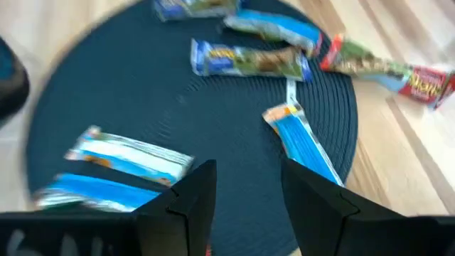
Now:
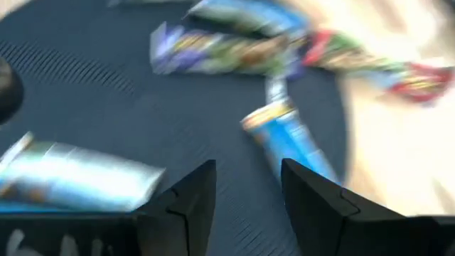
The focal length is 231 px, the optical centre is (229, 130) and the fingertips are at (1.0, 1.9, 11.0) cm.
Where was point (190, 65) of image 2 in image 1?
[223, 69]
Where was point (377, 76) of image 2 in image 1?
[387, 79]
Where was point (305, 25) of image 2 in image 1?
[321, 35]
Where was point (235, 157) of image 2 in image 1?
[256, 144]
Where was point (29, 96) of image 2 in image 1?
[95, 95]
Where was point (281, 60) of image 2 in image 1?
[296, 66]
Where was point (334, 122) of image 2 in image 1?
[344, 118]
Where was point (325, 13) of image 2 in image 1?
[343, 23]
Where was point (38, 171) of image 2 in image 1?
[103, 152]
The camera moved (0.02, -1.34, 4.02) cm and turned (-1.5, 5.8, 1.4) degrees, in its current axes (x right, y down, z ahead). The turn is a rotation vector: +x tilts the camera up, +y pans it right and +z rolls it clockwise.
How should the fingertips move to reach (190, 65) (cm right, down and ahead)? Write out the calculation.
In image 1: (223, 69)
Lens distortion: small
With the camera's turn undone = (223, 69) rotated by (1.5, -5.8, -1.4) degrees = (198, 62)
Shift in x = 198 - 190 = 8 px, too small to triangulate
Depth ≈ 22.1 cm
Right of the camera = (x - centre x) · depth / focal length = (190 - 229) · 22.1 / 231 = -3.7 cm
Down from the camera = (y - centre y) · depth / focal length = (65 - 130) · 22.1 / 231 = -6.2 cm
Offset = (right, down, depth) - fingertips = (-3.7, -6.2, 22.1) - (1.0, 1.9, 11.0) = (-4.7, -8.1, 11.1) cm
Between the fingers? no
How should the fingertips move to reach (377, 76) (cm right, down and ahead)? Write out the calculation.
In image 1: (387, 79)
Lens distortion: small
With the camera's turn undone = (387, 79) rotated by (1.5, -5.8, -1.4) degrees = (354, 73)
Shift in x = 354 - 377 = -23 px
Pixels from centre = 354 - 229 = 125 px
Depth = (focal length · move right - pixels from centre · move ahead) / shift = (231 · 0.02 - 125 · 4.02) / (-23) = (4.62 - 502.5) / (-23) = -497.88 / (-23) = 21.6 cm
Right of the camera ≈ 14.0 cm
Down from the camera ≈ -5.1 cm
Offset = (right, down, depth) - fingertips = (14.0, -5.1, 21.6) - (1.0, 1.9, 11.0) = (13.0, -7.0, 10.6) cm
Between the fingers? no
